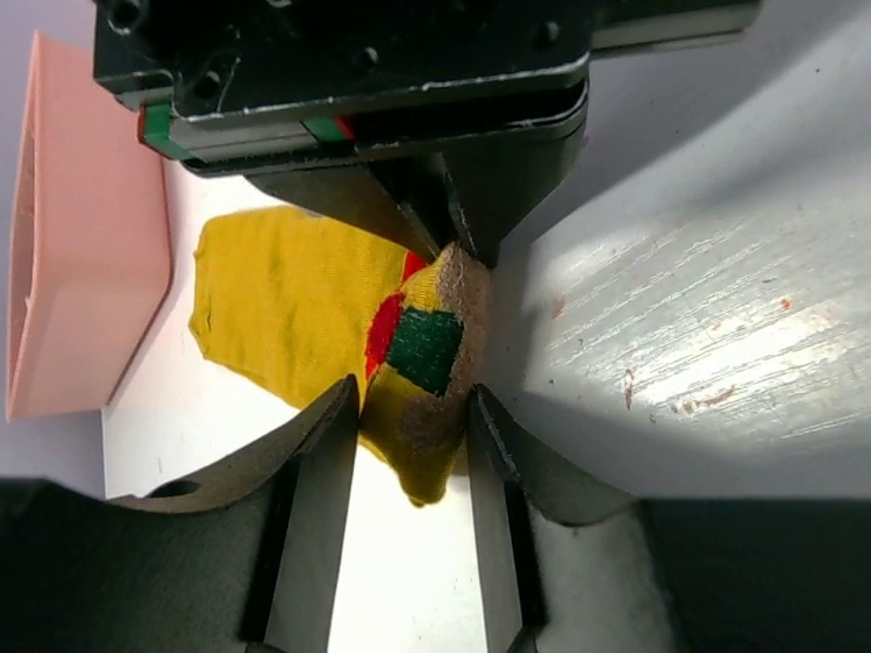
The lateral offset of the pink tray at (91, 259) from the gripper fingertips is 226 mm to the left.
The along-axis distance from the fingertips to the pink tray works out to 178 mm.
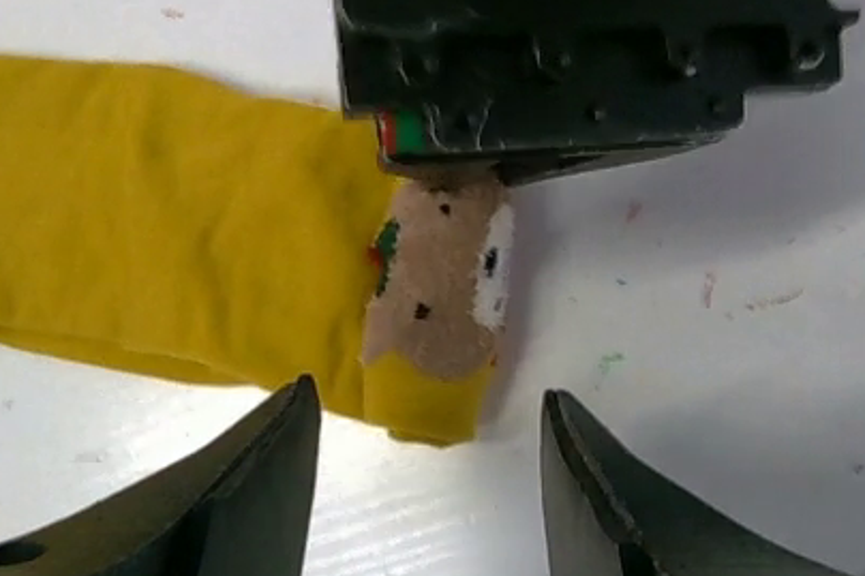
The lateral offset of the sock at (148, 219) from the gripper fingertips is 83 mm to the left.
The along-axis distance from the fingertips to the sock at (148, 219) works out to 85 mm.
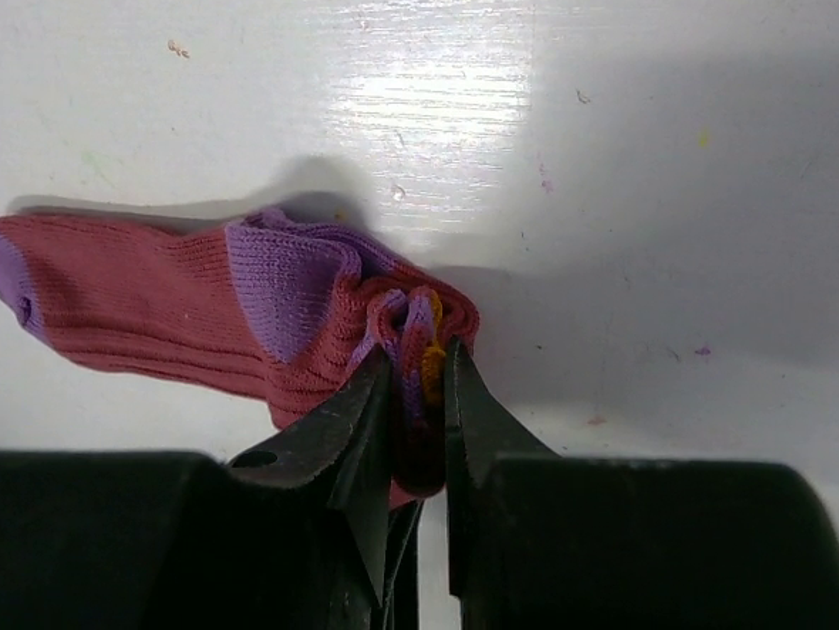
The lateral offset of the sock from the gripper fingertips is 44 mm to the left.
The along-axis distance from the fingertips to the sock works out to 14 mm.
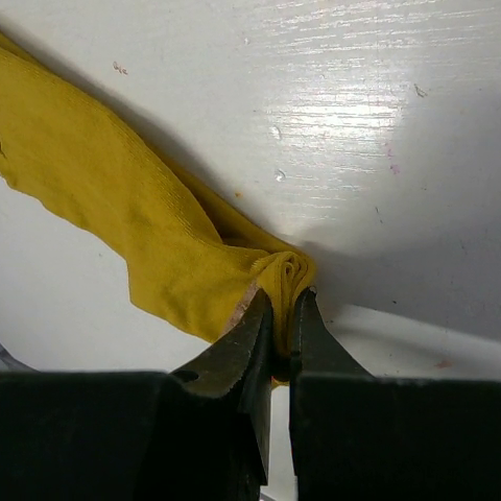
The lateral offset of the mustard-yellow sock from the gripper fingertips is 34 mm to the left.
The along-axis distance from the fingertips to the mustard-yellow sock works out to 14 mm.
